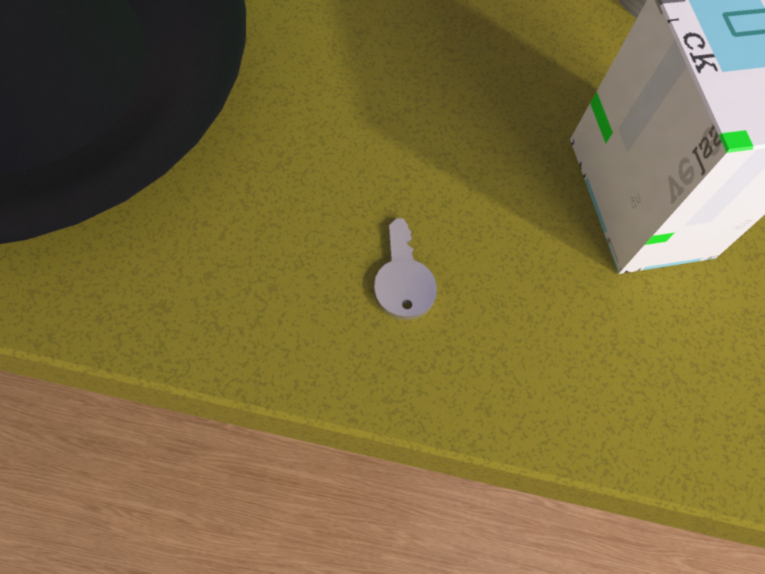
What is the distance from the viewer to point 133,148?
29.4cm

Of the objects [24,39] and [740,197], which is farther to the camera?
[24,39]

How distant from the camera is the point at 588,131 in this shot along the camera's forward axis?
31.4 cm

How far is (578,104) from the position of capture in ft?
1.118

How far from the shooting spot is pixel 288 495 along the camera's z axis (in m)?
1.181

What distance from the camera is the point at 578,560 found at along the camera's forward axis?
1186 millimetres

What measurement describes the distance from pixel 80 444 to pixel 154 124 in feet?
3.288

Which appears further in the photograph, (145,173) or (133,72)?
(133,72)

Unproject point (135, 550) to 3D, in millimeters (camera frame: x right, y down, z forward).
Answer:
(-360, 383, 1127)

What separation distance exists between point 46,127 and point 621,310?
23.6 cm

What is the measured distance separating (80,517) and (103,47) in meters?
0.982

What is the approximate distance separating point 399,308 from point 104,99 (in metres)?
0.147

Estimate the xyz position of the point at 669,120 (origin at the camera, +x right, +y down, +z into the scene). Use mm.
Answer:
(95, -55, 257)

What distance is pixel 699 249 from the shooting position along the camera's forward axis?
301 millimetres

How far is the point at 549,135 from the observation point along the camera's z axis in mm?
332

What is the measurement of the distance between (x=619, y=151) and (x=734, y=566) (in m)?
1.132

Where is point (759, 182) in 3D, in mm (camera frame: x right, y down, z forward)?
(124, -34, 255)

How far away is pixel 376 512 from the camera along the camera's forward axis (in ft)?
3.885

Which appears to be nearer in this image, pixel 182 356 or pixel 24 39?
pixel 182 356

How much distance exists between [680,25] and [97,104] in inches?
8.62

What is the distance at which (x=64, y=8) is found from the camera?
0.329 m
